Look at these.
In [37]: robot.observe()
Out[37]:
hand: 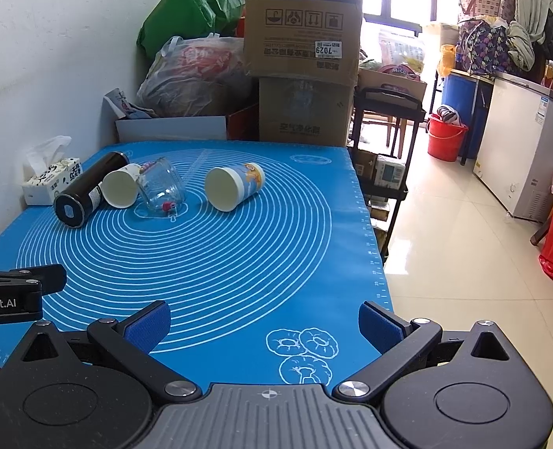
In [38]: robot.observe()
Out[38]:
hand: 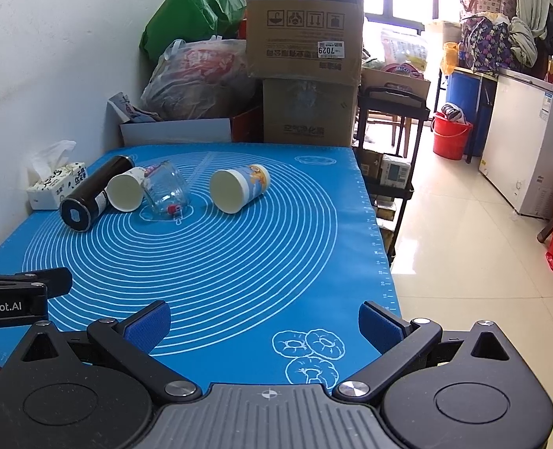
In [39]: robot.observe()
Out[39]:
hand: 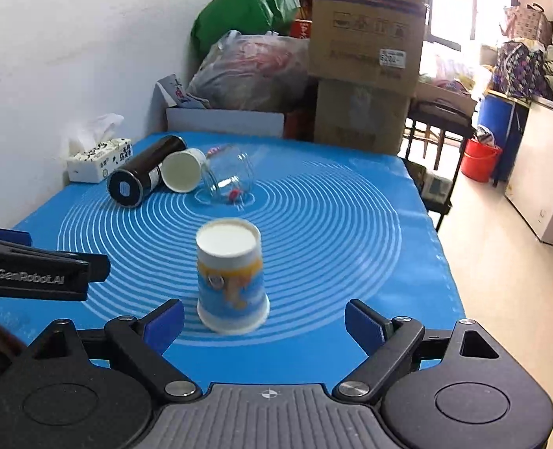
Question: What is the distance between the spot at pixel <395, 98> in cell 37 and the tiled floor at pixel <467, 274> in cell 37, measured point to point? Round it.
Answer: Approximately 79 cm.

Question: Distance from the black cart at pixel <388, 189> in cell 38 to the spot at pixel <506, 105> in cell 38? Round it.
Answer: Around 157 cm.

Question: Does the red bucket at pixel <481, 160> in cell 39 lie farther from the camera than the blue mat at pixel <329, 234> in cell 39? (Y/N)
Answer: Y

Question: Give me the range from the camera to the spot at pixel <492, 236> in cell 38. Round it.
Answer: Approximately 121 cm.

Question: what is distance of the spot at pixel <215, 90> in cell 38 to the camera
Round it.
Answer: I'd say 74 cm.

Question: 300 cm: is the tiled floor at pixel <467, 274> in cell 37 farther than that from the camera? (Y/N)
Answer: N

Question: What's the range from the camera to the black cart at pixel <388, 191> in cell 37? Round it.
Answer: Somewhere near 85 cm.

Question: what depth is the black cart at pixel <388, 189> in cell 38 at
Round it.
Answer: About 84 cm.

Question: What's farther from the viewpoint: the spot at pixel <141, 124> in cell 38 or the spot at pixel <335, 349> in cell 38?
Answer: It's the spot at pixel <141, 124> in cell 38.

